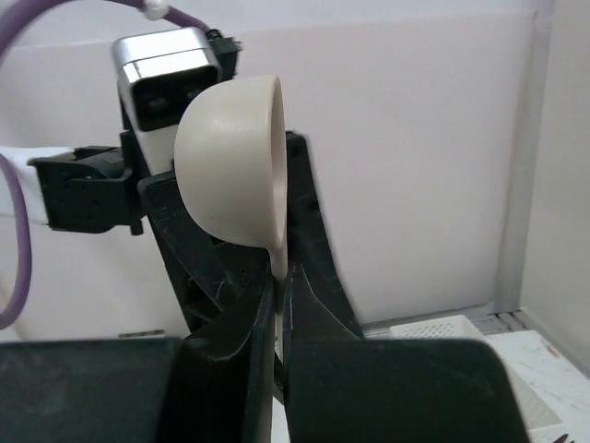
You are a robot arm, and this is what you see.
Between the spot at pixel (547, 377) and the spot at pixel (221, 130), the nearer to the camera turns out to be the spot at pixel (221, 130).
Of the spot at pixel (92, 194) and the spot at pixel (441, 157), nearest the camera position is the spot at pixel (92, 194).
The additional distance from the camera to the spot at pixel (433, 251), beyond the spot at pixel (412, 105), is 0.125 m.
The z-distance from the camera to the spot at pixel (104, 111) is 0.570 m.
